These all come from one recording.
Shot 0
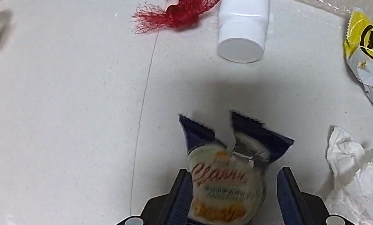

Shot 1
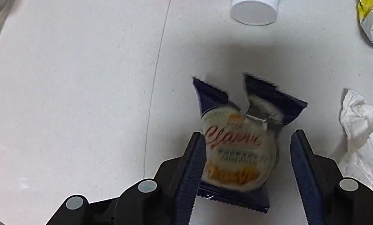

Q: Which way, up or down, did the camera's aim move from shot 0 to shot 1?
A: Down
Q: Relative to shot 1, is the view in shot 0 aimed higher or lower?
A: Higher
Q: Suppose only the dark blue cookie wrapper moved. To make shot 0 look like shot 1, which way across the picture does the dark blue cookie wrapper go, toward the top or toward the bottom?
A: Toward the top
